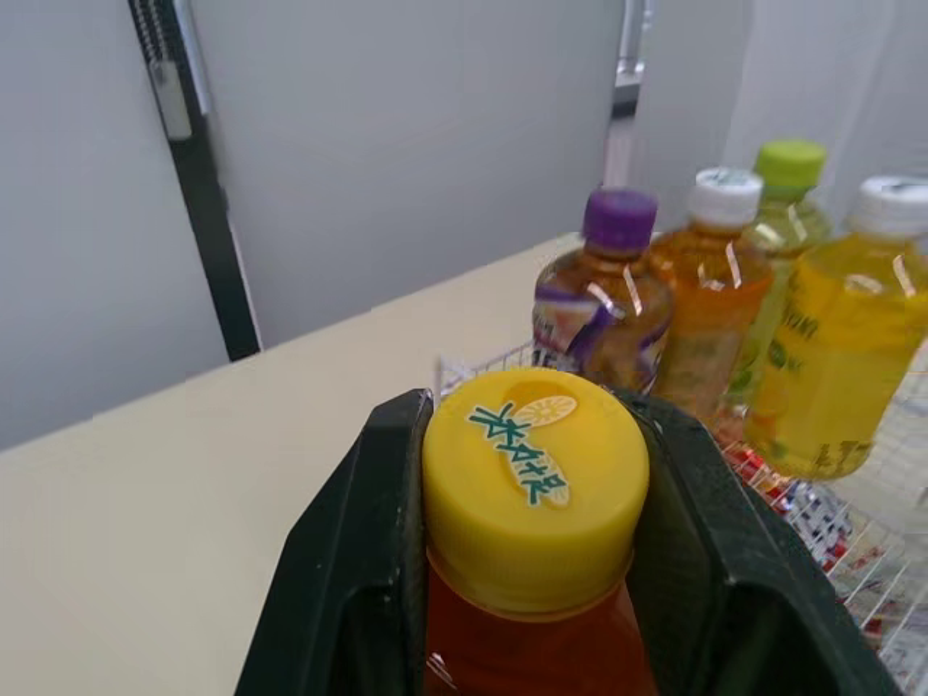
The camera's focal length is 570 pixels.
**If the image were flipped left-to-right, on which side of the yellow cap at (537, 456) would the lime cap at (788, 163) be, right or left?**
left

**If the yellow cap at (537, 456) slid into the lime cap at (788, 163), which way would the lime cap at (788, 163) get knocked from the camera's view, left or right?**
right

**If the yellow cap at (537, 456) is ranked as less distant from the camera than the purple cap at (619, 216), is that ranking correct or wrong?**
correct

